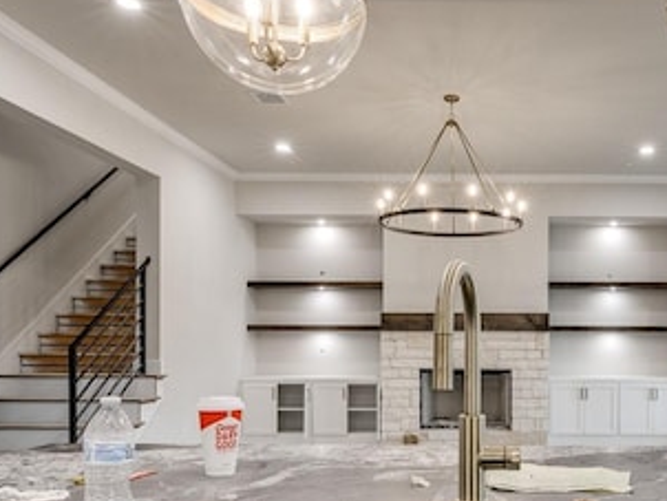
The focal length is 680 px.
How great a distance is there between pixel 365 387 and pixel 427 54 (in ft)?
13.6

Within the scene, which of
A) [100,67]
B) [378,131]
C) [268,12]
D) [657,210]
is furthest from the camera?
[657,210]

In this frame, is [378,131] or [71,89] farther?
[378,131]

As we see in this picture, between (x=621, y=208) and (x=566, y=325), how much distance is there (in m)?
1.45

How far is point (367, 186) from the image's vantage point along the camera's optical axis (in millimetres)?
7338

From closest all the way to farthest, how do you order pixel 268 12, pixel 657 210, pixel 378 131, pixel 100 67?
pixel 268 12
pixel 100 67
pixel 378 131
pixel 657 210

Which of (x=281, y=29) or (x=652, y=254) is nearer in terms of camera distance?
(x=281, y=29)

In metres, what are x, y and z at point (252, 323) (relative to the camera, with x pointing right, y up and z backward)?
(-0.86, -0.86, -7.90)

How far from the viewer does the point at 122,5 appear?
3.85 m

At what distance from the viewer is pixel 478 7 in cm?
364

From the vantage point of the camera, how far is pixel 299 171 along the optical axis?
7.31 meters

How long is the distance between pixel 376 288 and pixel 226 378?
2.03 m

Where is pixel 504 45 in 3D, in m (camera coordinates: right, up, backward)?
(1.01, 1.16, -4.04)

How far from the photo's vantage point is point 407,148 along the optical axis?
6265 millimetres

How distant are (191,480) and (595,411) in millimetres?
6217

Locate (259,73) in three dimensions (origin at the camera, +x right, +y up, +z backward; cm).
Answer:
(-17, 44, -190)

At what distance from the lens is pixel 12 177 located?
674cm

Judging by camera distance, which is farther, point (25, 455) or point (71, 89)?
point (71, 89)

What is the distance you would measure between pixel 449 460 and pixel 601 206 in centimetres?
588

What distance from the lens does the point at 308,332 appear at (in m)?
7.92

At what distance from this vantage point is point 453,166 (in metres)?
6.12

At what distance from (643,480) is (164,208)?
4.98m

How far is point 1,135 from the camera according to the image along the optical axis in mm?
6646
